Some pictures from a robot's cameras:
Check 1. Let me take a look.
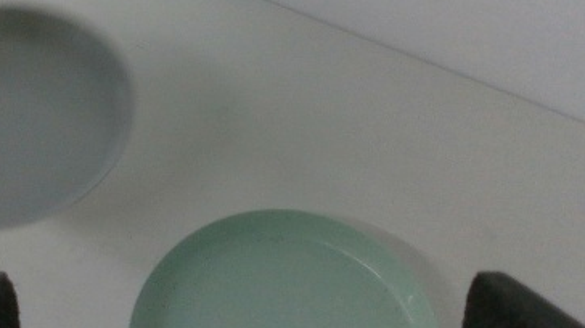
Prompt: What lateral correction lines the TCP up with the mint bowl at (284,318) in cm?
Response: right: 4.6

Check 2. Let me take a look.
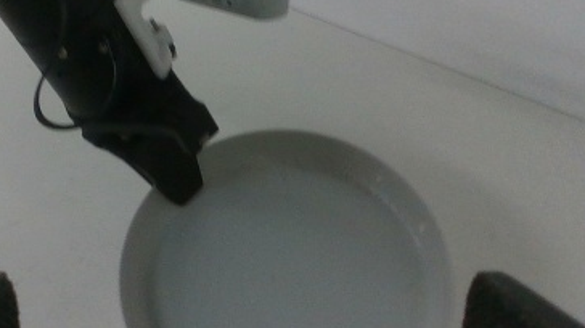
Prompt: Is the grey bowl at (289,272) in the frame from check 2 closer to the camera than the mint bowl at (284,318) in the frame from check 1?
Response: yes

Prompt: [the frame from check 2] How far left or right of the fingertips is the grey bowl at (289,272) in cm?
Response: right: 4.2

